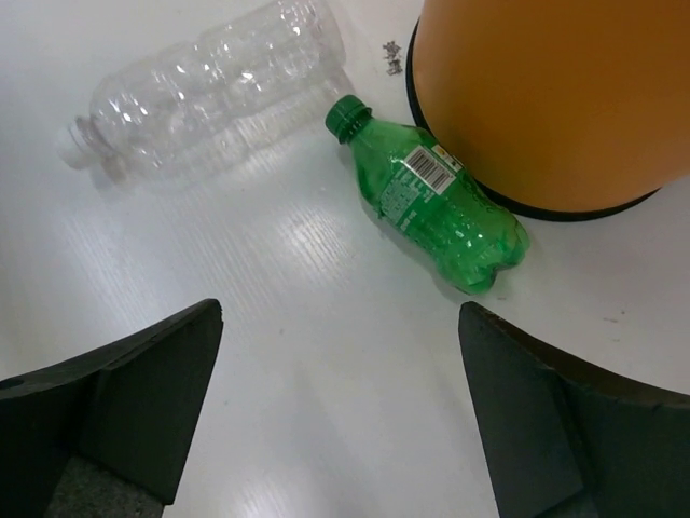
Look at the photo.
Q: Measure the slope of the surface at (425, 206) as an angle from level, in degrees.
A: 30°
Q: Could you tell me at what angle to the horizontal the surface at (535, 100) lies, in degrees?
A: 89°
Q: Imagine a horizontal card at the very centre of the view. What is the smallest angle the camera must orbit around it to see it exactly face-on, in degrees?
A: 9°
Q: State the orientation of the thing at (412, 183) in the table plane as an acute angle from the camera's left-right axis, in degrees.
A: 47°
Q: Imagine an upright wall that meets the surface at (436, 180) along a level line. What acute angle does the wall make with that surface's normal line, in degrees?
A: 2°
